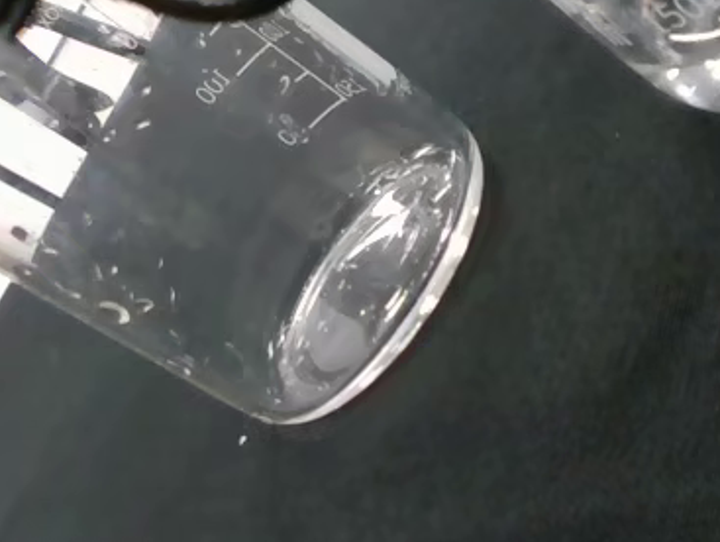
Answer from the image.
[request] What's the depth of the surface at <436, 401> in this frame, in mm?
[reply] Close to 166 mm.
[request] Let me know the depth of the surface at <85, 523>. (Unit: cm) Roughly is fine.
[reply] I'd say 26 cm.
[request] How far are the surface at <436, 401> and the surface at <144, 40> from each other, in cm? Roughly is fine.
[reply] My estimate is 7 cm.
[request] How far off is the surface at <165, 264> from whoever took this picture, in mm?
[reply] Looks like 186 mm.
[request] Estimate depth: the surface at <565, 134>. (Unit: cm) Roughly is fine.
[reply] Somewhere near 18 cm.
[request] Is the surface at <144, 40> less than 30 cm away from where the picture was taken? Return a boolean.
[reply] true
